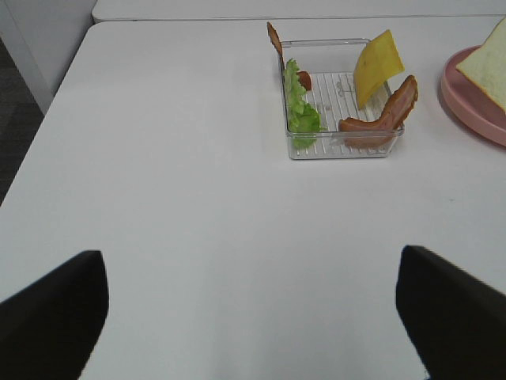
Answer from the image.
Tell me the sideways distance I'd have to cover to line up with the lettuce. Use millimetres.
=> right by 69
how far is the lettuce in front of gripper along the direction its pointing
Use millimetres.
=> 368
